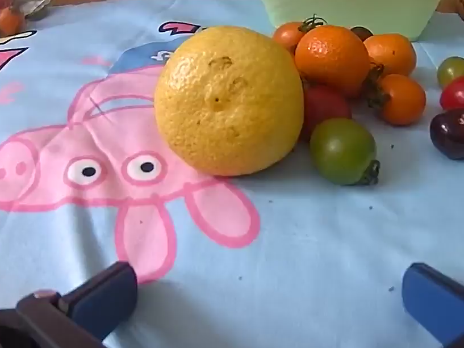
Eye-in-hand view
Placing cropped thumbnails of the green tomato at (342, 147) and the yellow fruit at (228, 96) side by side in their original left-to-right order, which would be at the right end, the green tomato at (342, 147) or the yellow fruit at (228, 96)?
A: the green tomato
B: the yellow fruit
A

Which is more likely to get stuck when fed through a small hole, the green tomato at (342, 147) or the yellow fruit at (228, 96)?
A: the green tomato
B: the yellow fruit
B

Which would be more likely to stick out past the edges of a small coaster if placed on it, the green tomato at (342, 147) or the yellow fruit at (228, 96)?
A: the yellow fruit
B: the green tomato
A

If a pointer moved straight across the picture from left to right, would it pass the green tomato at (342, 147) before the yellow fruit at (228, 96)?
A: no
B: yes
A

